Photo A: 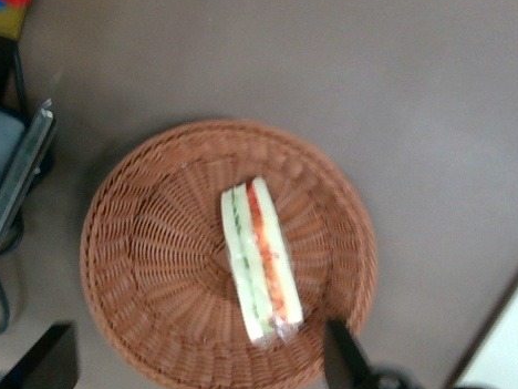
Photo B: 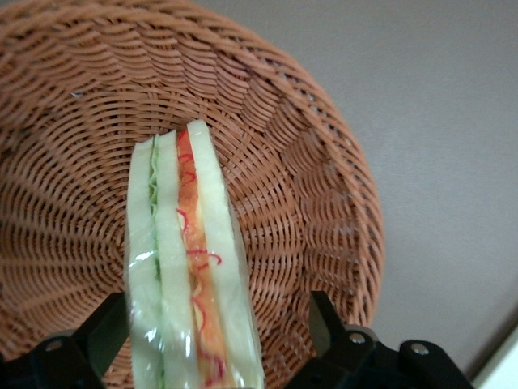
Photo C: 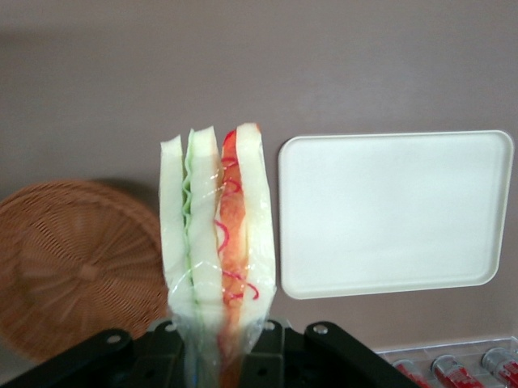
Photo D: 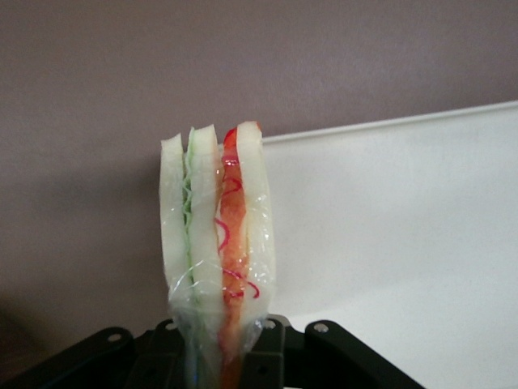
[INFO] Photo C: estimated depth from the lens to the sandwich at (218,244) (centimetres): 12.6
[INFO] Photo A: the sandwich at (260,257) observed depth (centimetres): 38.3
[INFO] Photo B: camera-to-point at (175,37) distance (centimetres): 16.2
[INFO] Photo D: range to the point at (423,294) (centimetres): 25.8
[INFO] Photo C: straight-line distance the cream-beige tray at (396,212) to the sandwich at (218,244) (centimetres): 45.6
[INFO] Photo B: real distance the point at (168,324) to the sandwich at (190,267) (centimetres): 2.4
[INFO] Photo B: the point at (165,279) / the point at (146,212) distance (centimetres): 3.8
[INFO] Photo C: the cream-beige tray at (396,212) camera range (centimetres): 51.4
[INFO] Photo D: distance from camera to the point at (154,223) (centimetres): 24.2
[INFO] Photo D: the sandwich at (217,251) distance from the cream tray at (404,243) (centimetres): 18.3
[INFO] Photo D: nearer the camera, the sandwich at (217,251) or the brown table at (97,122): sandwich
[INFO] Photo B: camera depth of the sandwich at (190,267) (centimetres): 13.8
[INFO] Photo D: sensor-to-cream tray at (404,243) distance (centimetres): 24.9
